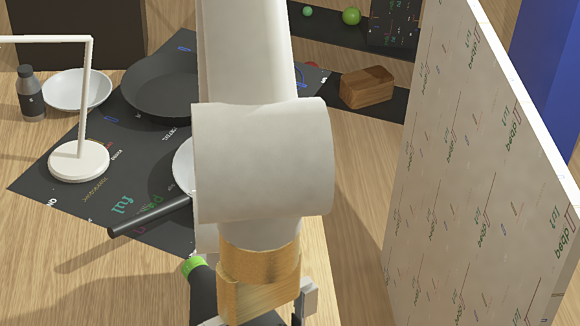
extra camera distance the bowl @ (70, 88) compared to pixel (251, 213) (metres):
1.1
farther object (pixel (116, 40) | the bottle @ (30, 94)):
pixel (116, 40)
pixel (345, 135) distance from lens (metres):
2.7
